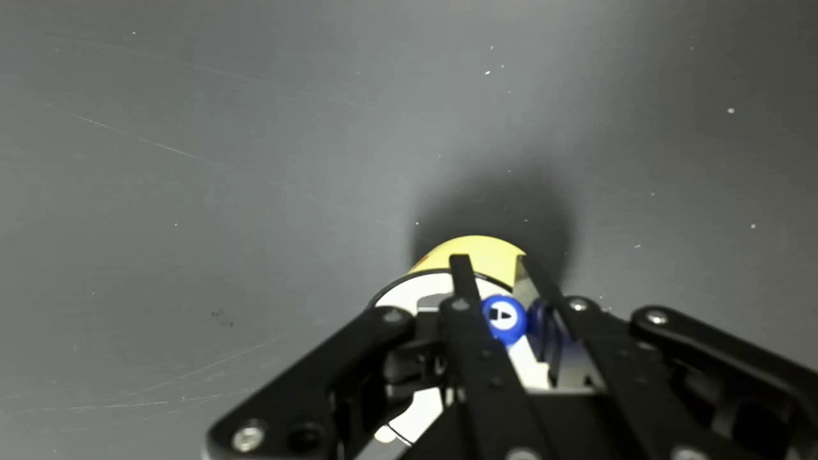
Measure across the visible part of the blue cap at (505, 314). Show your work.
True span ≈ 1.6 cm
Edges: (497, 295), (516, 341)
Span in the image = sqrt((516 - 497)^2 + (341 - 295)^2) = 50 px
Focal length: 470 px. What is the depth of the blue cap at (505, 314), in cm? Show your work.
Depth = focal length * true span / span in the image = 470 * 1.6 / 50 = 15.0 cm
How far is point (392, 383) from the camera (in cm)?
12.1
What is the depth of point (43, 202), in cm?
36.9
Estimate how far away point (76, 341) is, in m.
0.398
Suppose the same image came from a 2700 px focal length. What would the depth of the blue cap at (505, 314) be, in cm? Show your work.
Depth = focal length * true span / span in the image = 2700 * 1.6 / 50 = 86.4 cm
